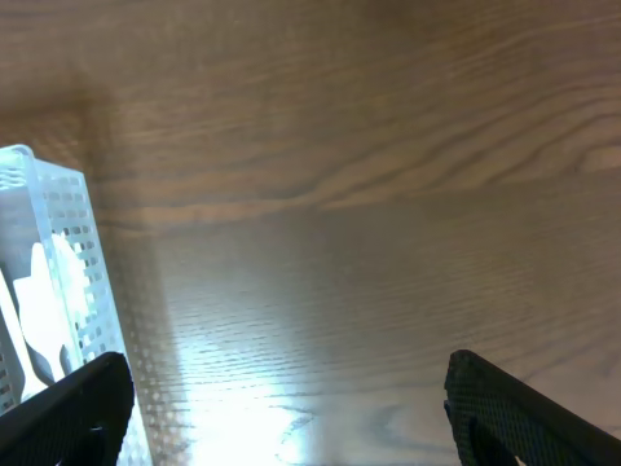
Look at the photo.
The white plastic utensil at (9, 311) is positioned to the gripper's left.
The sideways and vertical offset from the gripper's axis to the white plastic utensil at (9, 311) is 24 cm left and 14 cm down.
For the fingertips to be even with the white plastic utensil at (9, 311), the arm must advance 23 cm.
